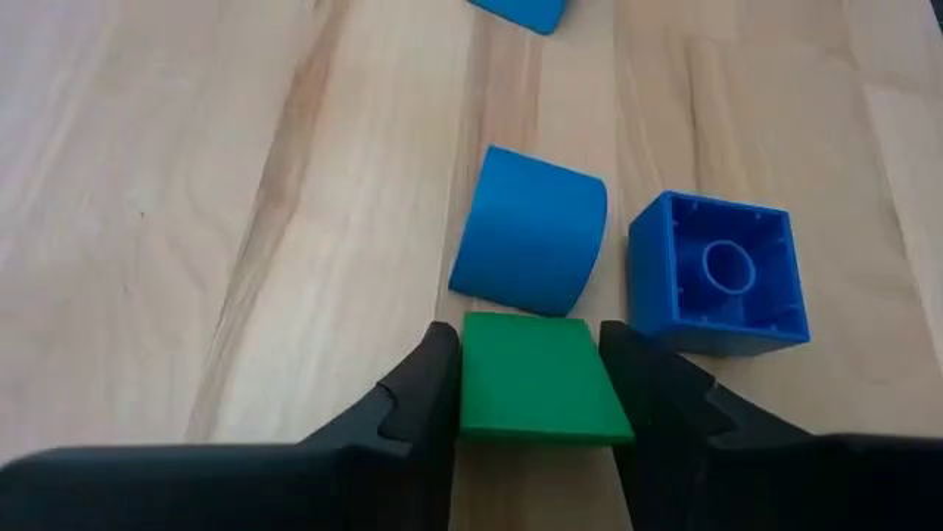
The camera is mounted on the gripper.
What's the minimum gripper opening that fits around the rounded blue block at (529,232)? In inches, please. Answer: Roughly 1.1 inches.
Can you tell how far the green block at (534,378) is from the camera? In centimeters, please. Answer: Roughly 8.9 centimeters.
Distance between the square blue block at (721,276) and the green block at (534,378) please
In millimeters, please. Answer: Roughly 50 millimeters.
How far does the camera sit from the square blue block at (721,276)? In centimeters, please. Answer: Roughly 10.5 centimeters.
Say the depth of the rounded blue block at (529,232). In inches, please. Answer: Roughly 4.0 inches.
